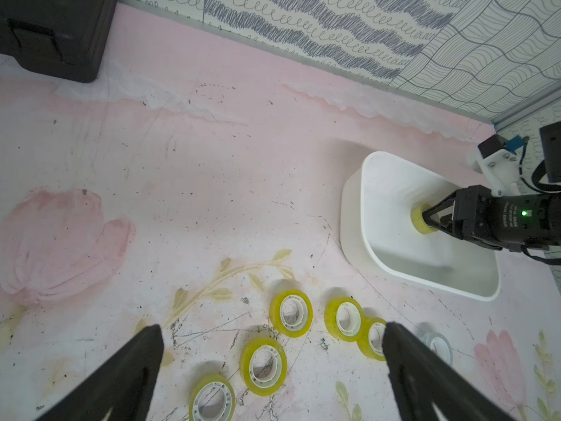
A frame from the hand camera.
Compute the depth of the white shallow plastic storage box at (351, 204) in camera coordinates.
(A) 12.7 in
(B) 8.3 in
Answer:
(A)
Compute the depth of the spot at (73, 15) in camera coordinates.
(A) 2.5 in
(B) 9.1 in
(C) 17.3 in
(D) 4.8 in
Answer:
(B)
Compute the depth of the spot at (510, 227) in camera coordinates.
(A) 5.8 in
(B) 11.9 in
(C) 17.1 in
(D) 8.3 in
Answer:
(B)
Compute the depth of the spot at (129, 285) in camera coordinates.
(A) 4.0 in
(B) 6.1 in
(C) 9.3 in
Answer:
(C)
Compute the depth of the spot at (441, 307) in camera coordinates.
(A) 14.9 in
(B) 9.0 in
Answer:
(A)
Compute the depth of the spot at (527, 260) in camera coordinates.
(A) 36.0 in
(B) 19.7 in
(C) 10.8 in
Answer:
(B)
